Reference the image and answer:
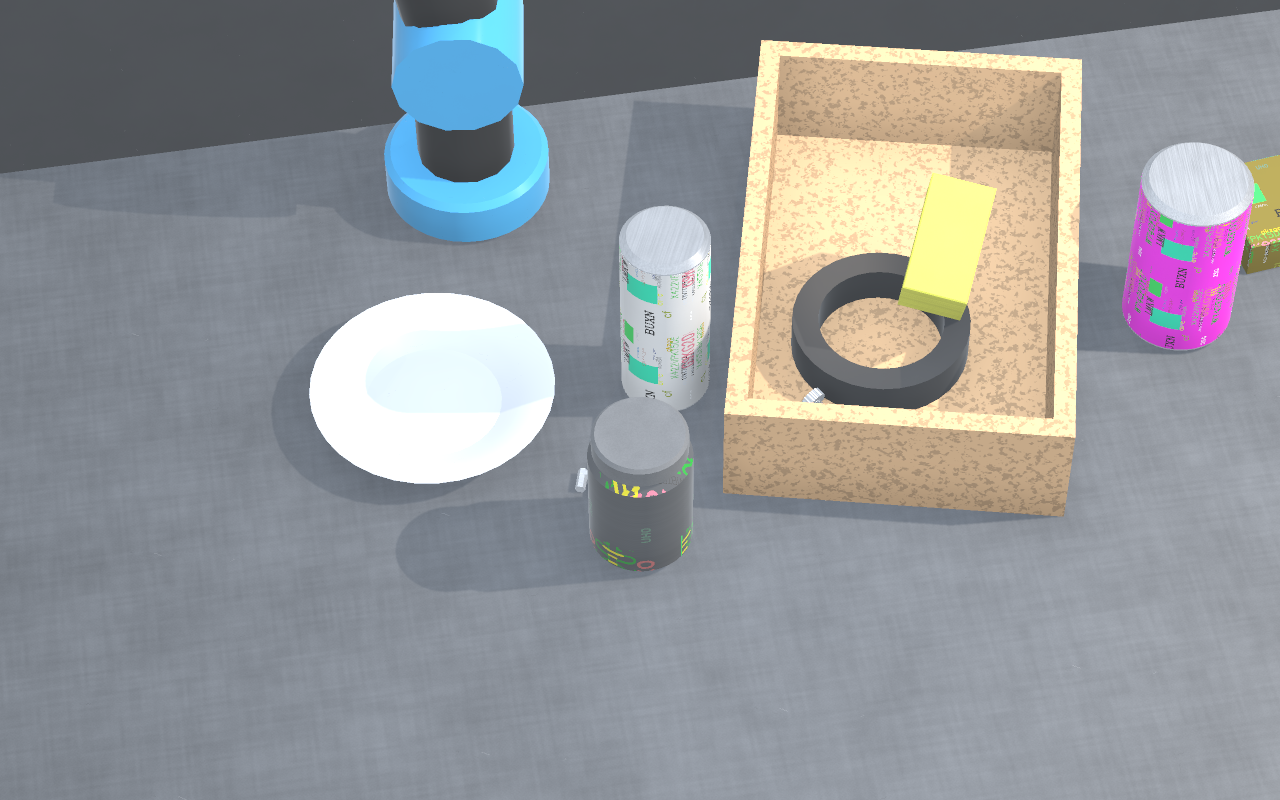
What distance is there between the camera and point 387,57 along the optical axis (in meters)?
2.636

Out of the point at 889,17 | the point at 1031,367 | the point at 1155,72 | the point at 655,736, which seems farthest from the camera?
the point at 889,17

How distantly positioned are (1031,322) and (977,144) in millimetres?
148

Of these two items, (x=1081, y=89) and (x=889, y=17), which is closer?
(x=1081, y=89)

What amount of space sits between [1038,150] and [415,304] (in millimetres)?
414

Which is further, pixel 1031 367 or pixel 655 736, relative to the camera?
pixel 1031 367

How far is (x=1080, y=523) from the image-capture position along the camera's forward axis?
2009 mm

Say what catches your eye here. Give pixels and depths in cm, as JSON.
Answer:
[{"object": "jar", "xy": [640, 484], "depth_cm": 192.2}, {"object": "block", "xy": [947, 246], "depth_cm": 201.7}]

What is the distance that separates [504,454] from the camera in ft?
6.635

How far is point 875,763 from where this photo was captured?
75.07 inches

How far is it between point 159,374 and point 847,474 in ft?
1.393

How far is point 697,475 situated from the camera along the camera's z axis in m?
2.034

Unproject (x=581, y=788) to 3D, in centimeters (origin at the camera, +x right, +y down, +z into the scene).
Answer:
(-3.2, 21.4, 189.8)

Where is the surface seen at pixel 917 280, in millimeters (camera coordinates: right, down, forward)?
(162, -70, 2015)

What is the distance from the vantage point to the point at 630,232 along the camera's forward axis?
6.480 ft

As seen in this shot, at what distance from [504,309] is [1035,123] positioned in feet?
1.187

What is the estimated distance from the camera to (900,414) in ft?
6.448

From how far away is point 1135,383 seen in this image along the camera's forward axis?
2075 mm
